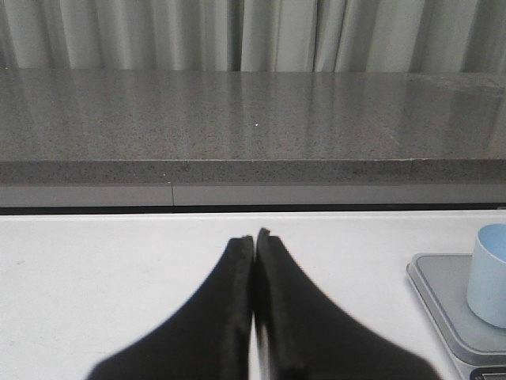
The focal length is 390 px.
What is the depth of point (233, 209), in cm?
63.5
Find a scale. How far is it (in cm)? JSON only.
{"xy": [475, 343], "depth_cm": 36.6}
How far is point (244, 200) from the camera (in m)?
0.628
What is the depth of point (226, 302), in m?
0.081
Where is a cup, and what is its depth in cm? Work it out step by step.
Pixel: (487, 276)
Opposite edges: (486, 226), (486, 321)
Span in pixels = 321 - 226 = 95 px
True span ≈ 9.3 cm
Depth = focal length × true span / span in pixels = 390 × 9.3 / 95 = 38.2 cm
